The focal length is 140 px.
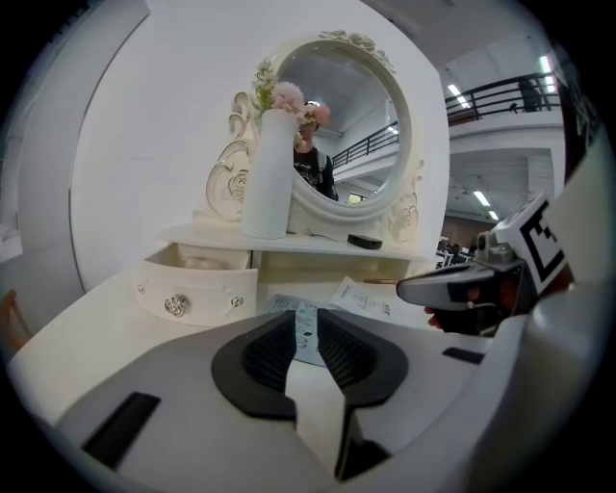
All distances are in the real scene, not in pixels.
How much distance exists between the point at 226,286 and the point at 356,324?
0.136 metres

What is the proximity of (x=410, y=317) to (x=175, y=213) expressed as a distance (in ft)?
1.800

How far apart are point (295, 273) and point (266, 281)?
8.2cm

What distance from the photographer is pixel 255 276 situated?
160mm

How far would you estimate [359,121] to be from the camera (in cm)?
384.6

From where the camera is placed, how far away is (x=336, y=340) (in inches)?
3.00

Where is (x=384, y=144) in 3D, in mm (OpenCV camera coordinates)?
(2196, -2811, 3365)

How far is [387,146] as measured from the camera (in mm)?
3302

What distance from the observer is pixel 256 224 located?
0.241 metres

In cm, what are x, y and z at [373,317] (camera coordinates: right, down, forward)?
(11.2, 12.3, 21.5)

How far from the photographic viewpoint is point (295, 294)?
256mm

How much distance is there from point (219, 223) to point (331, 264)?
0.303 meters

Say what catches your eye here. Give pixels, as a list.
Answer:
- round knob (175,305)

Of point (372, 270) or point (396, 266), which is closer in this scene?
point (396, 266)

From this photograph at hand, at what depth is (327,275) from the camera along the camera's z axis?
35.5 centimetres

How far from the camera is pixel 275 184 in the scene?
0.235m

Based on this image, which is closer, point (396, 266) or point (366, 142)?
point (396, 266)
